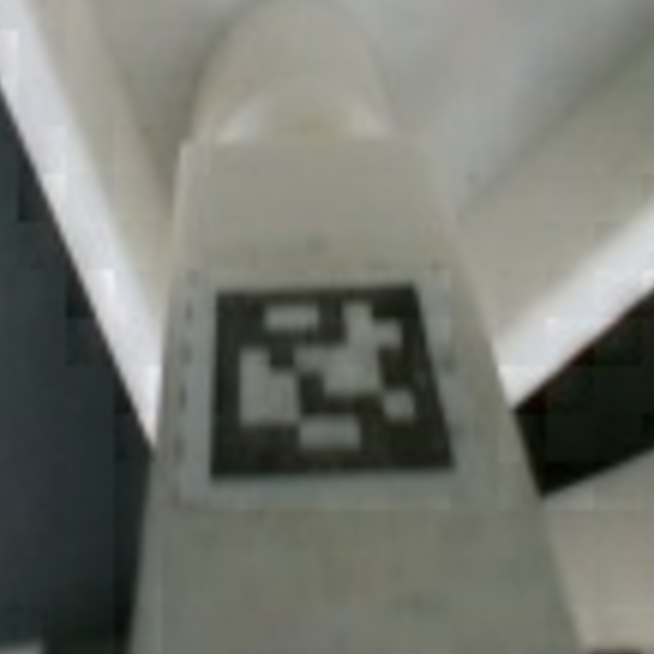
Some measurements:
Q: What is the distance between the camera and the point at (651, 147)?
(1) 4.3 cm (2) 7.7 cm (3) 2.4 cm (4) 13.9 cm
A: (4) 13.9 cm
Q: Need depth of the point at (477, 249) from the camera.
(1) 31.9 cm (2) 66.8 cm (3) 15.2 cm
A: (3) 15.2 cm
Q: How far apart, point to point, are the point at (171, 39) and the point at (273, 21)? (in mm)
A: 17 mm
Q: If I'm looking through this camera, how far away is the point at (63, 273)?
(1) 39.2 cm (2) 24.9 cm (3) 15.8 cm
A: (3) 15.8 cm
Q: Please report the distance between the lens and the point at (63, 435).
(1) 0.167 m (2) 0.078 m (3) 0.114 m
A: (1) 0.167 m
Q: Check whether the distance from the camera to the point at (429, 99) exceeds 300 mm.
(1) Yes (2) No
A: (2) No
